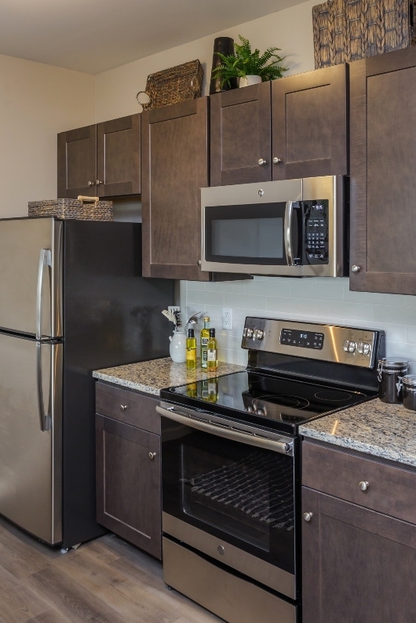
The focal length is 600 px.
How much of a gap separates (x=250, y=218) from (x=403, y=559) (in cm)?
133

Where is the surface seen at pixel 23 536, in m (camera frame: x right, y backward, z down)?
(-0.95, -3.11, 1.16)

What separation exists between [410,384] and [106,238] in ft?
5.22

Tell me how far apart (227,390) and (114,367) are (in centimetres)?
74

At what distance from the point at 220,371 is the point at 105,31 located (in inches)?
71.8

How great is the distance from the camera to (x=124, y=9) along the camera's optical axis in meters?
2.71

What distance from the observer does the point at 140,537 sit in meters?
2.74

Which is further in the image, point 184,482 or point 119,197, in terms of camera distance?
point 119,197

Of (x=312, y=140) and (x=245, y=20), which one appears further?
(x=245, y=20)

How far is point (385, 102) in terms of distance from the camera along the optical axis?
1991 mm

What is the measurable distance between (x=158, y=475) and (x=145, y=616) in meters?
0.54

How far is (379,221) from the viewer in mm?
2046

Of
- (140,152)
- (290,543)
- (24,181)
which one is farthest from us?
(24,181)

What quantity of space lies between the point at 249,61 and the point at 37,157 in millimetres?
1603

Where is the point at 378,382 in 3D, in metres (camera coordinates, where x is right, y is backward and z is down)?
(0.68, -2.37, 0.28)

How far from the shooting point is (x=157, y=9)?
107 inches

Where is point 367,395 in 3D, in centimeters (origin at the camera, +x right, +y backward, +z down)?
(63, -238, 33)

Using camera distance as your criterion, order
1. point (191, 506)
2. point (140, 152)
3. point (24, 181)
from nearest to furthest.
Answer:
1. point (191, 506)
2. point (140, 152)
3. point (24, 181)

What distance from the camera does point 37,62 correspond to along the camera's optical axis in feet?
11.6

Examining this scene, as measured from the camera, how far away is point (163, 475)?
2527 millimetres

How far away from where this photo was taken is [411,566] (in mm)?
1749

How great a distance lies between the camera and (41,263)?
109 inches

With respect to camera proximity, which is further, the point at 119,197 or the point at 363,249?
the point at 119,197
